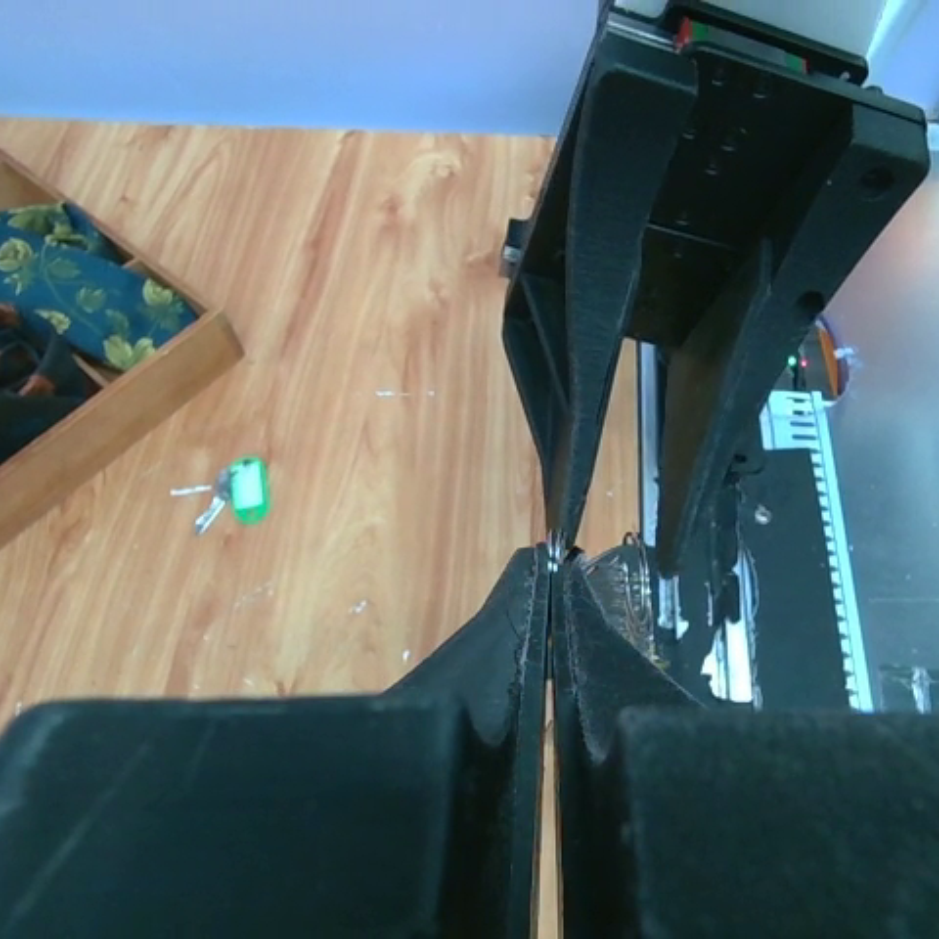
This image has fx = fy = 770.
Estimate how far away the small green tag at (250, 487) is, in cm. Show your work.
Real size ≈ 4.4 cm
Opposite edges: (250, 458), (250, 523)
Apparent size = 523 - 458 = 65 px
Distance from the camera = focal length · real size / apparent size = 770 · 4.4 / 65 = 52.1 cm
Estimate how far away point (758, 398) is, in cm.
19.7
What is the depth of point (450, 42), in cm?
67.3
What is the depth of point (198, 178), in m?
0.65
